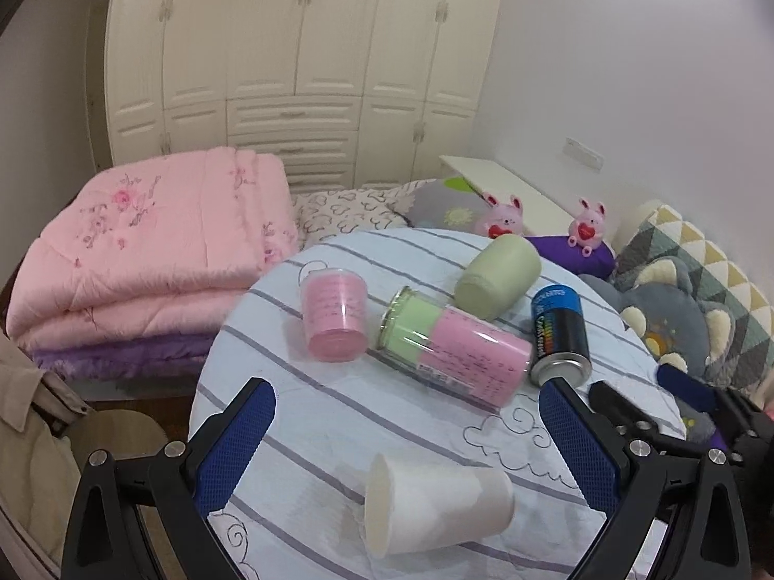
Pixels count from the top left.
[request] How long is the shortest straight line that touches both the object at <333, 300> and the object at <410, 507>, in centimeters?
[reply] Approximately 11.2 cm.
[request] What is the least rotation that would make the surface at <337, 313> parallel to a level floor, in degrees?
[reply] Approximately 15 degrees.
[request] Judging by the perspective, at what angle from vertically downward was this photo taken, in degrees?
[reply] Approximately 50 degrees.
